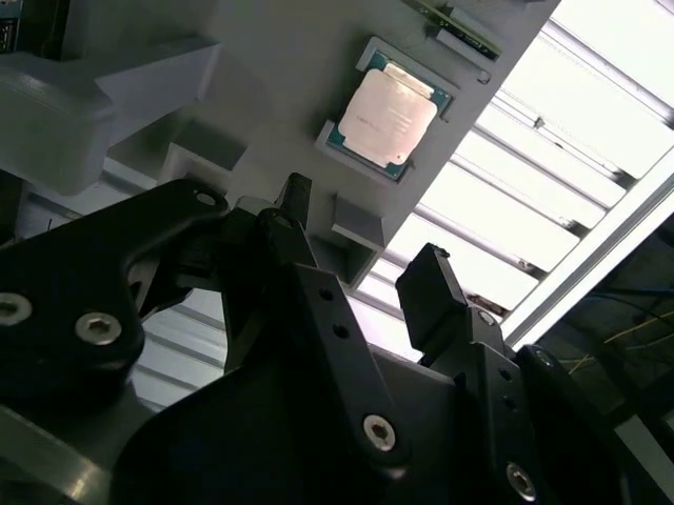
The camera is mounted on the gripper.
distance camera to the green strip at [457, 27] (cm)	18.7
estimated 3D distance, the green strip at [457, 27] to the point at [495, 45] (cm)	2.1
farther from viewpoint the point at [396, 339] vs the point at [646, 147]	point at [396, 339]
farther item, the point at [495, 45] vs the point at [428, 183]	point at [428, 183]
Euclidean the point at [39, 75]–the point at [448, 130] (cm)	19.4
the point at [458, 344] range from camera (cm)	11.1
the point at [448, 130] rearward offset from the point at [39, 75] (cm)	13.5
